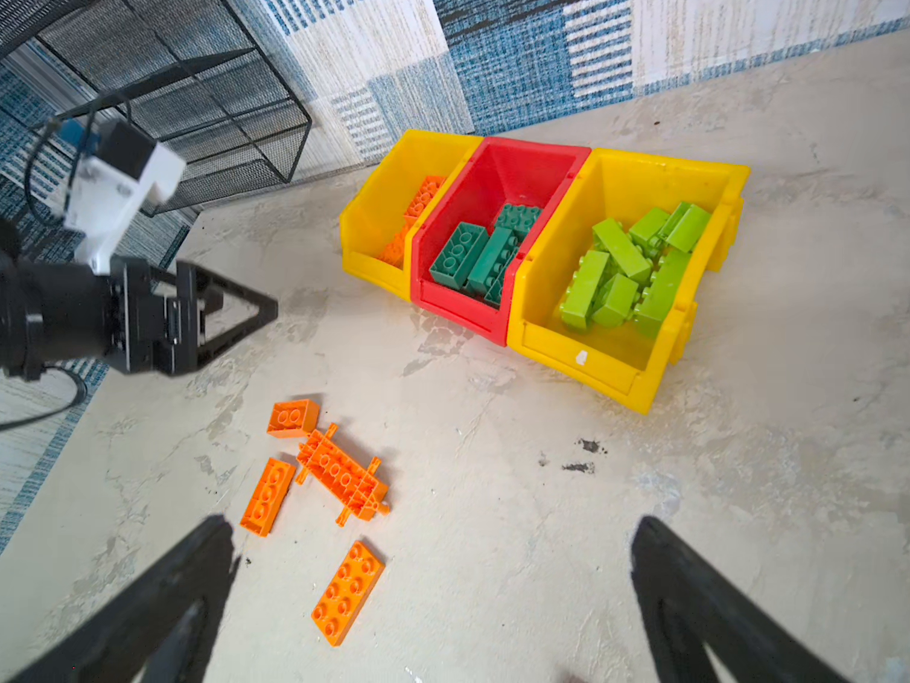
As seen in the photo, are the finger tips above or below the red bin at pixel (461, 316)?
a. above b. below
b.
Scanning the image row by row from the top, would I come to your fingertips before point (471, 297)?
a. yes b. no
b.
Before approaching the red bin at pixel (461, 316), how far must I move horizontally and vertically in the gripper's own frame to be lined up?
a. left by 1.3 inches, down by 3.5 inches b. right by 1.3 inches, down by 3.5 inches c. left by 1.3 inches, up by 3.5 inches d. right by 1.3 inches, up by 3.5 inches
b.
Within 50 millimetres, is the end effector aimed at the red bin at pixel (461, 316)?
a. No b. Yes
a.
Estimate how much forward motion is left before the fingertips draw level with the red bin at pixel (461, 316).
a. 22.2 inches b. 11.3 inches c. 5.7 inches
b.
